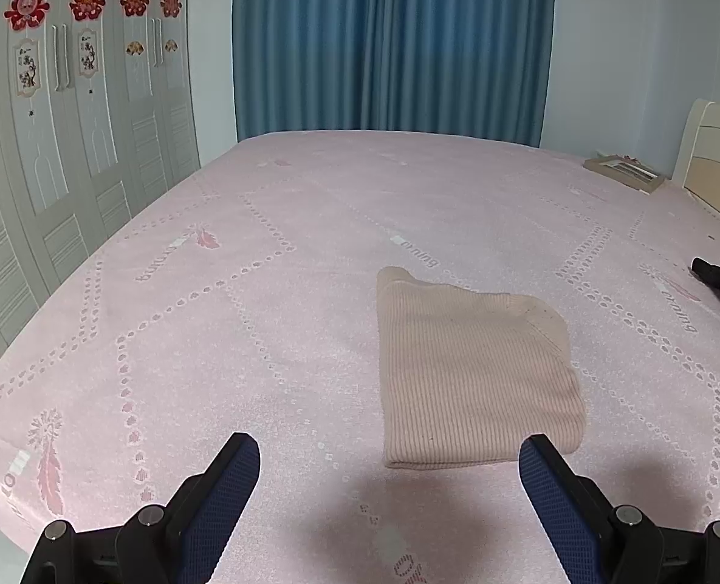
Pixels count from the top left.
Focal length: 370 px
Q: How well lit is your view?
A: Fairly bright, with soft shadows
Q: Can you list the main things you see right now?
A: I see a folded beige ribbed garment on a pink patterned bed cover, blue curtains, pale cabinet doors with red flower decorations, part of a headboard, and my two gripper fingers.
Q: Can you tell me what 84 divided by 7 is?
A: 12
Q: Roughly how far is the folded beige sweater seen at (475, 372) from the surface at (239, 415) in the actual scene (centimeters)? Number only.
A: 23.7
Q: Which of the two, the folded beige sweater seen at (475, 372) or the bed seen at (214, 342), is further from the camera?
A: bed
Q: What distance is there between the surface at (641, 173) and the surface at (139, 442) (centimeters)? Number only.
A: 197.4
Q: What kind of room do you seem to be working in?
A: A bedroom
